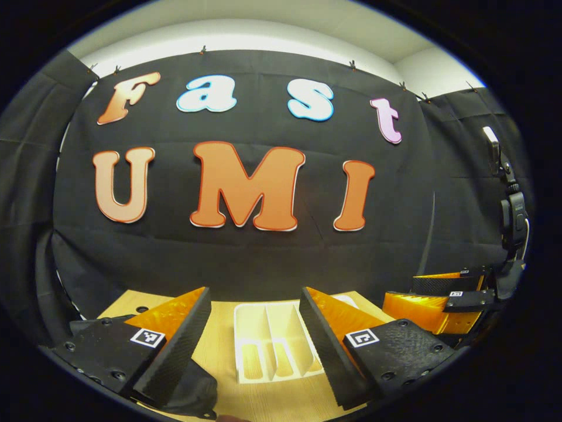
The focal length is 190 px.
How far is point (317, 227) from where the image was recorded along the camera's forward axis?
709 millimetres

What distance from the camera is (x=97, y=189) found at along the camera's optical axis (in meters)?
0.489

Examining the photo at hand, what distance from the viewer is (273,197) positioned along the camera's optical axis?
635mm

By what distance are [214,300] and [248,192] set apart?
549 millimetres

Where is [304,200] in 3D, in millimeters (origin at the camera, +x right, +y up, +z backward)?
(84, 44, -672)

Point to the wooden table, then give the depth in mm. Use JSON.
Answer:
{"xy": [224, 351], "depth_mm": 392}

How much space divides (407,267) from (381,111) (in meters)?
0.967

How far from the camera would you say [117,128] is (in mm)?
471

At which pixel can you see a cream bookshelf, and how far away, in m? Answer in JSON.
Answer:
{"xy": [268, 346], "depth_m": 0.452}

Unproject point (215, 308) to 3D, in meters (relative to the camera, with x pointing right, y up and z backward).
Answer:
(-0.252, -0.453, -0.637)

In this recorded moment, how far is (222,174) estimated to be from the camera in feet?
1.909

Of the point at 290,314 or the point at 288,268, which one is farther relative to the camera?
the point at 288,268

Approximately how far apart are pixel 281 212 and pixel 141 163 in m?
0.556

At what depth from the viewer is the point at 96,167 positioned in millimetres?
471

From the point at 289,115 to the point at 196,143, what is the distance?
1.133ft

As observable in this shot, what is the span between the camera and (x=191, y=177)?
0.568m

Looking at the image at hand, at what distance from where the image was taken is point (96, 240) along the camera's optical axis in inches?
20.26

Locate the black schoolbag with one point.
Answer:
(189, 390)

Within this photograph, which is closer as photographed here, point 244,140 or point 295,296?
point 244,140
